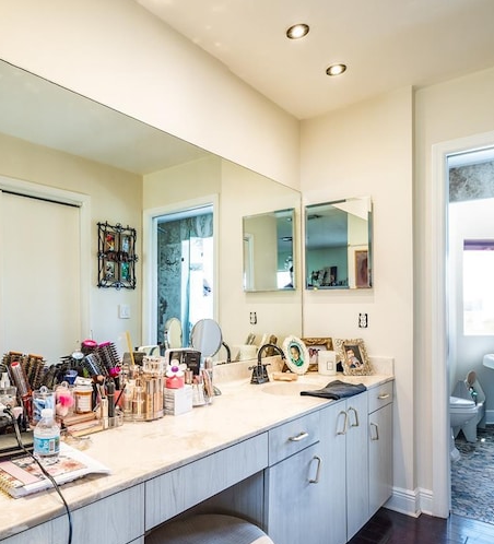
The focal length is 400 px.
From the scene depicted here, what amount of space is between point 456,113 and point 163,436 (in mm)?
2453

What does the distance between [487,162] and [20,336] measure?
4580mm

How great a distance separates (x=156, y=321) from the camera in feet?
6.25

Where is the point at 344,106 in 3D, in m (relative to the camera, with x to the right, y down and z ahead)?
(0.66, -1.10, 2.85)

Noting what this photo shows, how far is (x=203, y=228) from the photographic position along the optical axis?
2.25 metres

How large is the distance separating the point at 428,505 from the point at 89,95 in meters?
2.83

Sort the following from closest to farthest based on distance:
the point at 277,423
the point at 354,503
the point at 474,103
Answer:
the point at 277,423 < the point at 354,503 < the point at 474,103

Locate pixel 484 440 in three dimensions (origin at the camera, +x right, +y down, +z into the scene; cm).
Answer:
(230, 164, 379)

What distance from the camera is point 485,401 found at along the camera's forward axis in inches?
169

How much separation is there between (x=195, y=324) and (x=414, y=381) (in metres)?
1.40

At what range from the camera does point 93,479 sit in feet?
3.01

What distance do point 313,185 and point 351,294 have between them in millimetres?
844

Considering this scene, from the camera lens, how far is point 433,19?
2034mm

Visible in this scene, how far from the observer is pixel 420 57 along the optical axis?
234 cm

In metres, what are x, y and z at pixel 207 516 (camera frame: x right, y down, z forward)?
(-0.15, 0.92, 1.42)

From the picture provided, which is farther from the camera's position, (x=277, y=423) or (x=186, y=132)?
(x=186, y=132)

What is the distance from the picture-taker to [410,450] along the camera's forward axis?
7.90 ft

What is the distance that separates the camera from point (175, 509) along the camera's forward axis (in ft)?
3.45

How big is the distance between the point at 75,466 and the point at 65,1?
167 cm

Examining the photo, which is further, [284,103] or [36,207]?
[284,103]

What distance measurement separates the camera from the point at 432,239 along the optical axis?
2.49 m

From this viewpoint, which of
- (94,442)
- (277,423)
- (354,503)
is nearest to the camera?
(94,442)

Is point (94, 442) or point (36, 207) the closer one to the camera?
point (94, 442)
